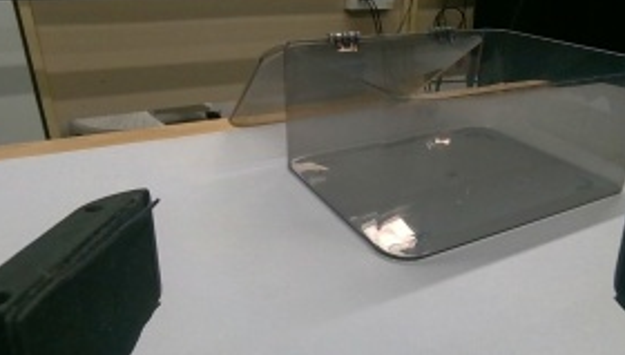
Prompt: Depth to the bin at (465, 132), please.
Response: 0.254 metres.

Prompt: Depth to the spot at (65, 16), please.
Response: 1.274 metres.

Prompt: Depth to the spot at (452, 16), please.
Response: 1.731 metres.

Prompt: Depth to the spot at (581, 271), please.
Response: 0.270 metres.

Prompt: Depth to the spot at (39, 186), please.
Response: 0.361 metres.

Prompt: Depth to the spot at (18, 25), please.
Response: 1.221 metres.

